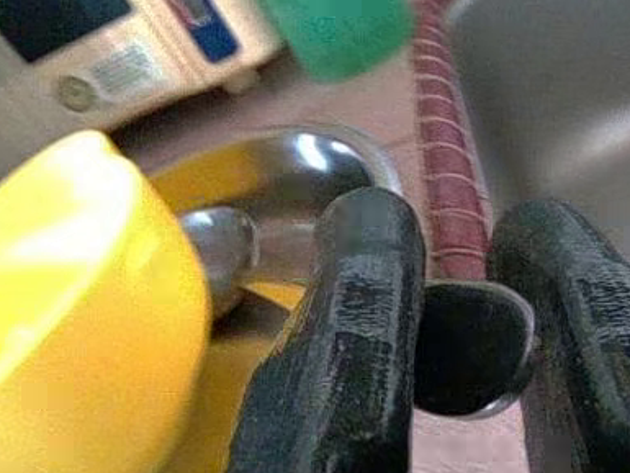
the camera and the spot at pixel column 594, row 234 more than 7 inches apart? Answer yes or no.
No.
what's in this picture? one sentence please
a close-up of a kitchen counter by a sink, with two black gripper fingers around a dark, shiny-rimmed rounded piece, next to a yellow container and a shiny metal bowl.
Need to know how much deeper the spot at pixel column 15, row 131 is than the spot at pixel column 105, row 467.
4.6 inches.
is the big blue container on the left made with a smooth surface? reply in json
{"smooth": true, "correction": "the big container on the left is yellow, not blue"}
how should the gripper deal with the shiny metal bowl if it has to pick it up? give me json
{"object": "shiny metal bowl", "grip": "pinch the rim with one finger inside and one outside", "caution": "clear the things in and around it first, and keep it level while lifting"}
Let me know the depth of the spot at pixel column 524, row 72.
14.4 inches.
